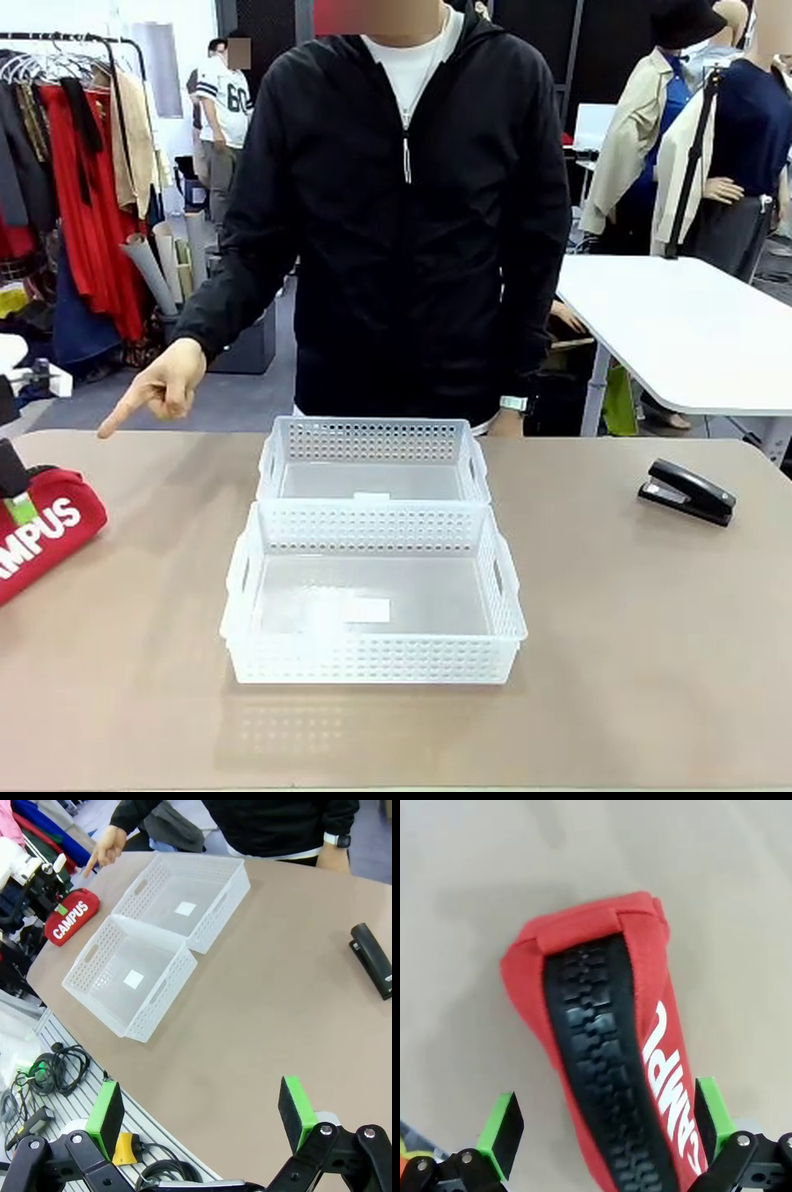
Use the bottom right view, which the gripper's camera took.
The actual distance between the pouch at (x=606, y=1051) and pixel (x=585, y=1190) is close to 20 cm.
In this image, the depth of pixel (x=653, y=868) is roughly 19 cm.
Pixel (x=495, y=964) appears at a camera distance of 18 cm.
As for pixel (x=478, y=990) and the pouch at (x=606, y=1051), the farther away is pixel (x=478, y=990).
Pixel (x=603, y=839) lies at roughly 18 cm from the camera.
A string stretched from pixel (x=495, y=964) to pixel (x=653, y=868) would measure 11 cm.
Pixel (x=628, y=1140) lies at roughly 11 cm from the camera.
